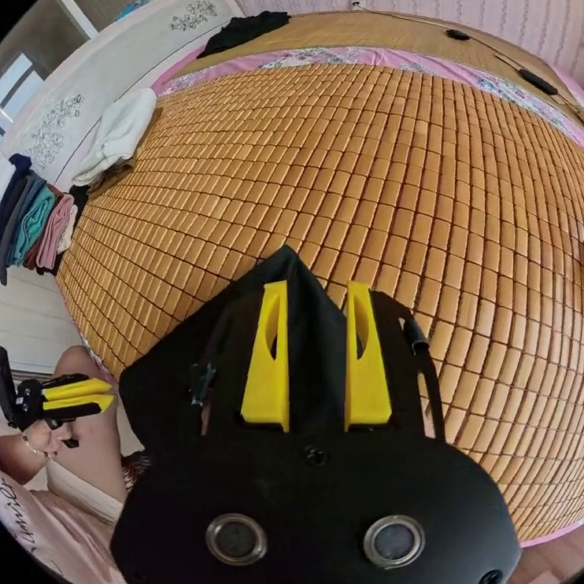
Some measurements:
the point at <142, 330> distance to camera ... 33.1cm.
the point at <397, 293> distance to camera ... 23.2cm.
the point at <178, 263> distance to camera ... 34.1cm.
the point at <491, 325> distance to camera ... 19.0cm.
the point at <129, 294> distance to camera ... 36.2cm.
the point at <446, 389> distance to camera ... 19.2cm.
